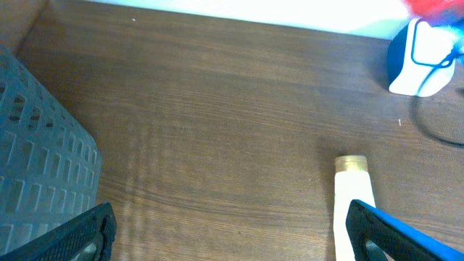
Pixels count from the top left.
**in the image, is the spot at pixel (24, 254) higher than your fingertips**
No.

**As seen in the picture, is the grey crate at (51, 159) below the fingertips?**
No.

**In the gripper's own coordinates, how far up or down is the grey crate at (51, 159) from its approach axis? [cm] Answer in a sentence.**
For the arm to point straight at the grey crate at (51, 159), its up/down shift in the end effector's frame is 7.3 cm down.

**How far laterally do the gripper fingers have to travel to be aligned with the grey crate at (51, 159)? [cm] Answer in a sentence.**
The lateral shift required before the jaws line up with the grey crate at (51, 159) is 20.6 cm to the left.

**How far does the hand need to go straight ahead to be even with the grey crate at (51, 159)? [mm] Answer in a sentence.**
Projected onto the approach axis, the distance from the fingertips to the grey crate at (51, 159) comes to 152 mm.

